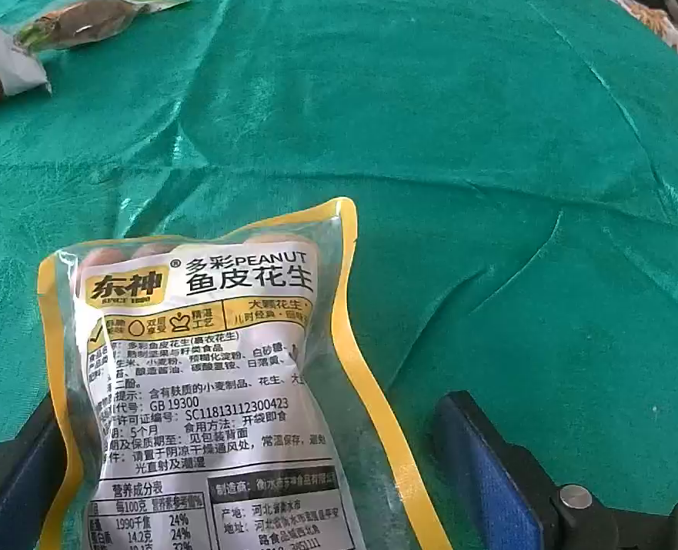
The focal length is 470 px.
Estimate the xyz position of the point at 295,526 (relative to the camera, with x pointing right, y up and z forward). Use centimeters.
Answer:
(-0.7, -5.0, 8.4)

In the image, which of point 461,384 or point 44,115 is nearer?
point 461,384

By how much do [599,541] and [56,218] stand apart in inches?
6.95

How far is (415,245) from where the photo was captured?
154 millimetres

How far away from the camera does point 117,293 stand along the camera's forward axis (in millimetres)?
105

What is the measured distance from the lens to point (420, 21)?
10.63 inches

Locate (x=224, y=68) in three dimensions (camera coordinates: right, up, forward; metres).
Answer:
(-0.052, 0.100, 0.208)

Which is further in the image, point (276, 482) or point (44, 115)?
point (44, 115)

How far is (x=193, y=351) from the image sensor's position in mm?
99

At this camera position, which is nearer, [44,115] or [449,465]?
[449,465]

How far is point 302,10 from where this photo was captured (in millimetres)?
260

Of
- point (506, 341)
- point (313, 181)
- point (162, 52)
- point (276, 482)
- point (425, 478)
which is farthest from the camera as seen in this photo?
point (162, 52)

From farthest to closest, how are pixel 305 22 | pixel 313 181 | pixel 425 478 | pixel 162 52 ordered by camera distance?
pixel 305 22 → pixel 162 52 → pixel 313 181 → pixel 425 478

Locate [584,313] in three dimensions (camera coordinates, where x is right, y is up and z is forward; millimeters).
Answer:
(85, -13, 147)

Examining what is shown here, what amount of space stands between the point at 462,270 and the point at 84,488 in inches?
4.90

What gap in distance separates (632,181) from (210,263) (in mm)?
203

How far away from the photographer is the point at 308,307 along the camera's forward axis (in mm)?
115

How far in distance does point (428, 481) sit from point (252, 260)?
0.071m

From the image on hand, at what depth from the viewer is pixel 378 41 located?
24.2cm

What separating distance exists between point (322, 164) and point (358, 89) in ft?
0.193

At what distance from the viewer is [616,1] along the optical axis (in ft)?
2.353

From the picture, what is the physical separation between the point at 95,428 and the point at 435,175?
14.3 cm

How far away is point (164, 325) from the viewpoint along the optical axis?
102mm
